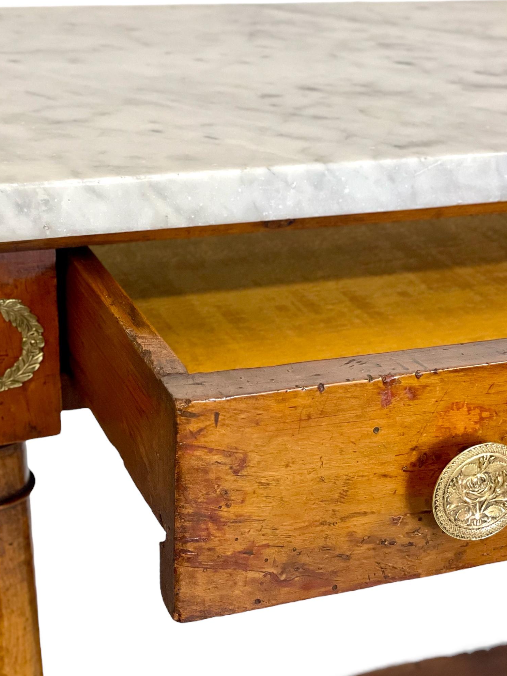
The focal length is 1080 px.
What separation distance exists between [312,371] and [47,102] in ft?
1.02

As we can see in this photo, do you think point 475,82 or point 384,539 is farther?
point 475,82

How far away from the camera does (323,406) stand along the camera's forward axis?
0.56 meters

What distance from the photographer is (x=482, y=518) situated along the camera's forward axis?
0.62 meters

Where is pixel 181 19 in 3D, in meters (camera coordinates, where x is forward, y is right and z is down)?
(1.07, -0.07, -0.31)

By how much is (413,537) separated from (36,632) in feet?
1.15

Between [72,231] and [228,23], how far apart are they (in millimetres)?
516

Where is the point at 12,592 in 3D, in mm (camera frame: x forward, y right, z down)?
(813, -181, 192)

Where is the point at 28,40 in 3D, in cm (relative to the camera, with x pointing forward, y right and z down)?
(94, -20, -26)

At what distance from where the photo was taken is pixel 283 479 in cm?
58

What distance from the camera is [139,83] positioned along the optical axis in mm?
813

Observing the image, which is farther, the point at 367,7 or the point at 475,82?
the point at 367,7

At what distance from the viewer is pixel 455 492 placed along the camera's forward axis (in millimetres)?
614

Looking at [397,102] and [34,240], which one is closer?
[34,240]

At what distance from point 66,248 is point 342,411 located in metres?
0.26

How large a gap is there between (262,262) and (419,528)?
0.35 m

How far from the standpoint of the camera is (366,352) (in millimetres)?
762

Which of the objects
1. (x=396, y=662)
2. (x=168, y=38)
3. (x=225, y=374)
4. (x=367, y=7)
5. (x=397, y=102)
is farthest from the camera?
(x=396, y=662)

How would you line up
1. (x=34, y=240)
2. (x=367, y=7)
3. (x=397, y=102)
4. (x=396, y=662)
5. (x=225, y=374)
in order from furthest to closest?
(x=396, y=662) > (x=367, y=7) > (x=397, y=102) > (x=34, y=240) > (x=225, y=374)

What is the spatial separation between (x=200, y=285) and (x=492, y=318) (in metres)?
0.23

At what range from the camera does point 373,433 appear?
586 mm

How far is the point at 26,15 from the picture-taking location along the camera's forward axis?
105 centimetres

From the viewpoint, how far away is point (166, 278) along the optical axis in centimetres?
87
